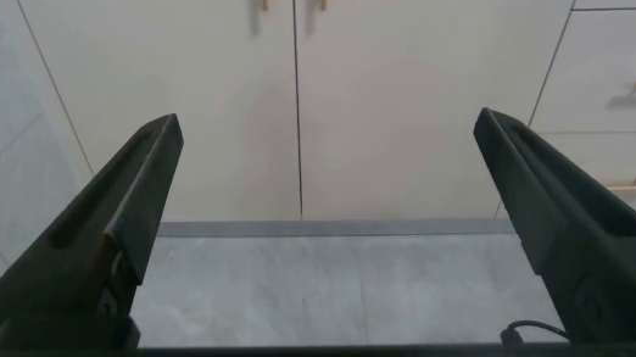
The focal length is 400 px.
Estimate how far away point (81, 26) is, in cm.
58.3
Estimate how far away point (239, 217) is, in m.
0.854
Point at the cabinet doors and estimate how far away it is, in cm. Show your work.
Position in the image: (401, 77)
Edge pixels: (300, 68), (546, 68)
Apparent span = 546 - 300 = 246 px
True span ~ 39.8 cm
Depth = focal length * true span / apparent span = 400 * 39.8 / 246 = 64.7 cm
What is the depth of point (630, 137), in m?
0.736
